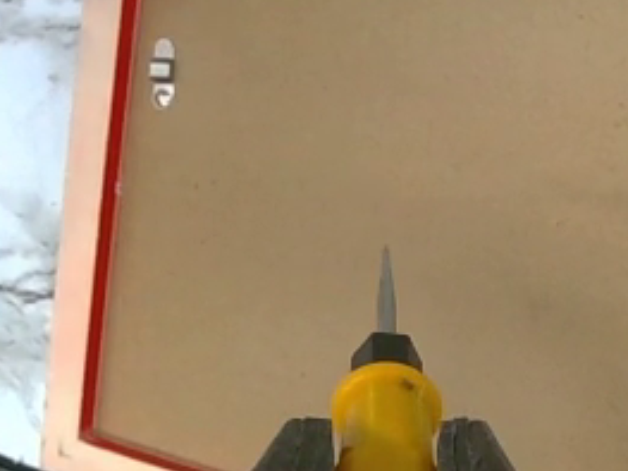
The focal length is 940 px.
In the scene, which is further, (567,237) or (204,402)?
(204,402)

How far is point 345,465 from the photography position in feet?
0.42

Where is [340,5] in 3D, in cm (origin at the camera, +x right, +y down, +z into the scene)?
(0.9, -7.1, 30.0)

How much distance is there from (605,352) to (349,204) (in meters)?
0.09

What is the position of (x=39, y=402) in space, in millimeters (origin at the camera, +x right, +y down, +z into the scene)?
(-106, 66, 376)

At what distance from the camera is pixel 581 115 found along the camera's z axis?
270mm

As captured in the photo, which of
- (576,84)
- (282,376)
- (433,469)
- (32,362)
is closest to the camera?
(433,469)

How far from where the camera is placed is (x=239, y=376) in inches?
13.05

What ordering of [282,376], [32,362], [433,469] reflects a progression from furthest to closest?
[32,362], [282,376], [433,469]

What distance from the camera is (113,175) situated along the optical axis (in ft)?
1.13

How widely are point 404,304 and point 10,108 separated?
0.568 feet

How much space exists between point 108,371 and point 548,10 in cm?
20.4

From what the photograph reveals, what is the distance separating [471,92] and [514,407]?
0.10 m

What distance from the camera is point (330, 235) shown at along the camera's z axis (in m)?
0.31

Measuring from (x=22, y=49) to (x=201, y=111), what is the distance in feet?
0.28

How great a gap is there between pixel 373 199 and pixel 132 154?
9.2 centimetres

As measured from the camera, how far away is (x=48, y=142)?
1.200 ft

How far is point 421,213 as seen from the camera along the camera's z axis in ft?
0.97

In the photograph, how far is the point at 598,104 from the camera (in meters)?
0.27

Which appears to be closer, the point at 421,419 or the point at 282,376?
the point at 421,419

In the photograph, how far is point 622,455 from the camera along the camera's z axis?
0.27 metres

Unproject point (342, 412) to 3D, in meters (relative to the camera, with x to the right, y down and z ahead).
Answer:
(0.004, 0.027, 0.142)
